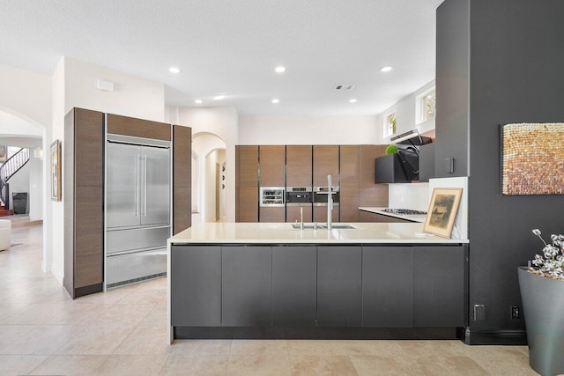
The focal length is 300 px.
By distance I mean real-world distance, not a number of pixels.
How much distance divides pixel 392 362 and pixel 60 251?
13.9 feet

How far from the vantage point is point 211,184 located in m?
9.84

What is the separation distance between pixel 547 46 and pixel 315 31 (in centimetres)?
198

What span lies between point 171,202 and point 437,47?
12.1 ft

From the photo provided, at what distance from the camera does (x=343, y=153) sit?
6.30 m

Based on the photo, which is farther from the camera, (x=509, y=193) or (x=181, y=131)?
(x=181, y=131)

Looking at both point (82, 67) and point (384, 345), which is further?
point (82, 67)

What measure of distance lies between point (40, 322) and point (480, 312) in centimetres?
386

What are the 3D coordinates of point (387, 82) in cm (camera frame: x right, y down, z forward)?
(163, -164, 473)

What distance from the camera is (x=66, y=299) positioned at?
3.44 metres

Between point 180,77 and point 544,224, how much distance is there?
460 centimetres

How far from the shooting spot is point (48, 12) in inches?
114

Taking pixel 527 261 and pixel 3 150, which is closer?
pixel 527 261

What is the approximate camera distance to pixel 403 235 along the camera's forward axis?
2.64m

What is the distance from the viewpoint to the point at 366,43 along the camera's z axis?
11.4 feet

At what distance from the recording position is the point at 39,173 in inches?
432

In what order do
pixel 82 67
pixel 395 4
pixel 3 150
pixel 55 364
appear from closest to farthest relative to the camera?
pixel 55 364
pixel 395 4
pixel 82 67
pixel 3 150

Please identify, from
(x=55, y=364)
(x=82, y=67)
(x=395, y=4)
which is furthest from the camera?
(x=82, y=67)

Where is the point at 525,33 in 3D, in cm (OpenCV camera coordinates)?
(194, -123, 243)

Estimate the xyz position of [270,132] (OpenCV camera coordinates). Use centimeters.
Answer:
(-27, -127, 695)

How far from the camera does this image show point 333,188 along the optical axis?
6285mm

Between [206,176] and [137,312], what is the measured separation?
643cm

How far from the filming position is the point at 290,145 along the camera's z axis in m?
6.35
